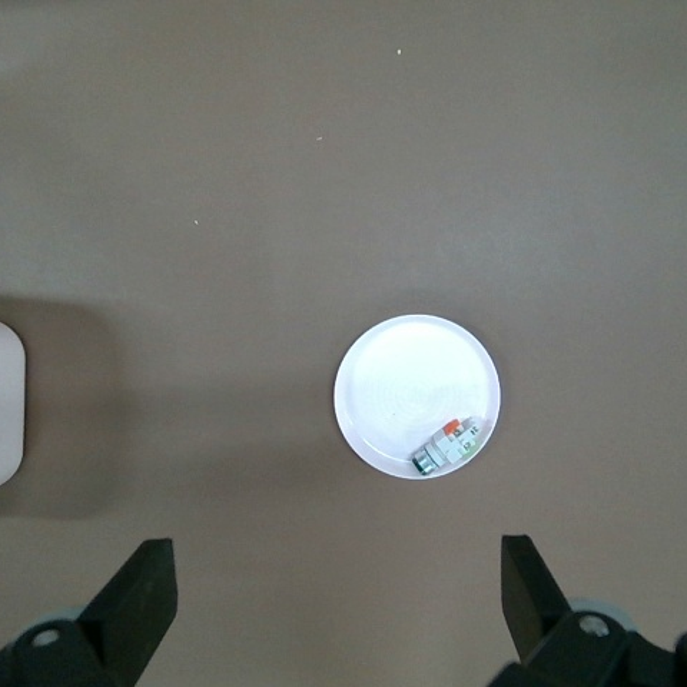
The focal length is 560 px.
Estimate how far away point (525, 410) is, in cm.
63.0
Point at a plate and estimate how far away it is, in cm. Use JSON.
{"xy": [418, 372], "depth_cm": 62.9}
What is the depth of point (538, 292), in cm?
62.2
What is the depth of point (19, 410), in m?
0.618
